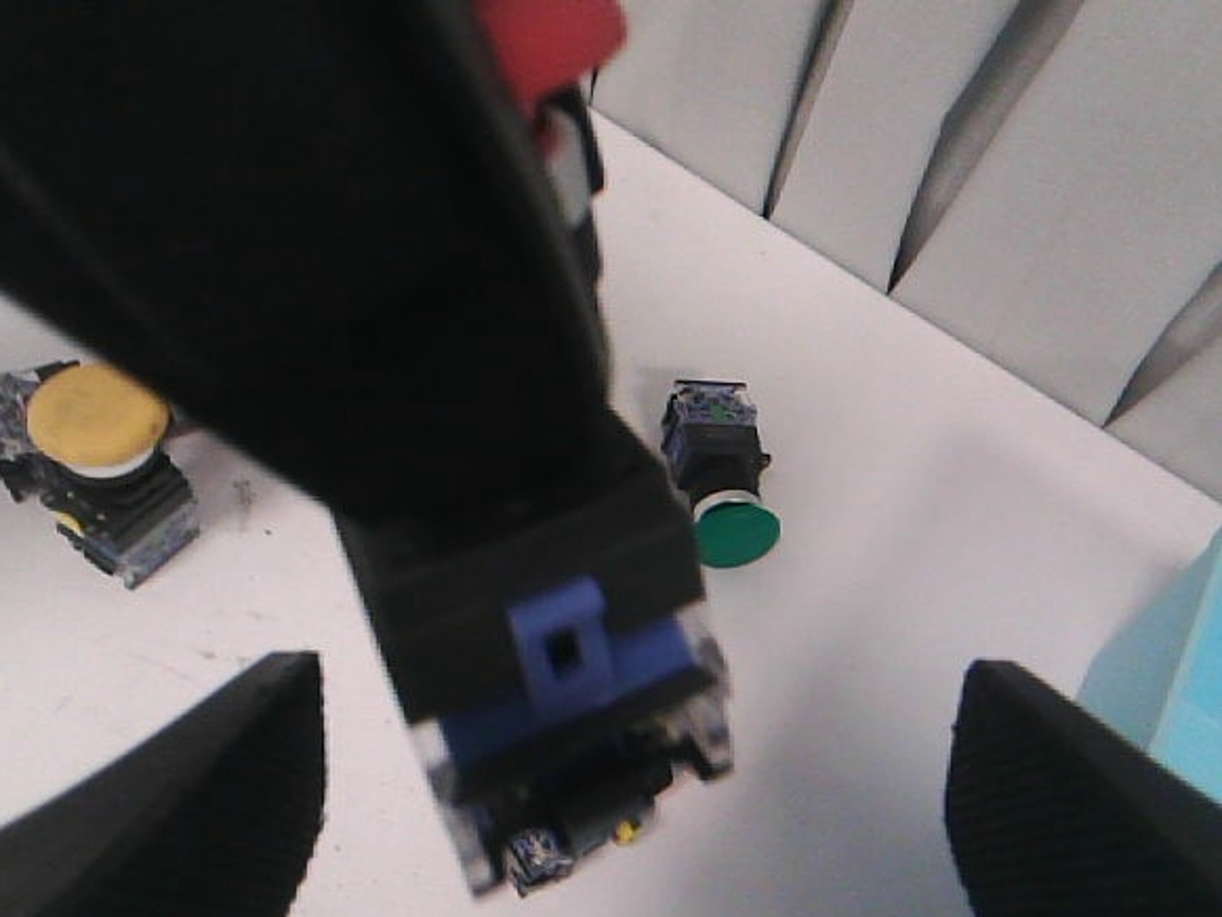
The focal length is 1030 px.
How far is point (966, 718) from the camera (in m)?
0.11
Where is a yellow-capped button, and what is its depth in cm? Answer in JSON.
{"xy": [95, 419], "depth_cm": 33.9}
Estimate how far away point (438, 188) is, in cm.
7.5
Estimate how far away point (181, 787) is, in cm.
8.2
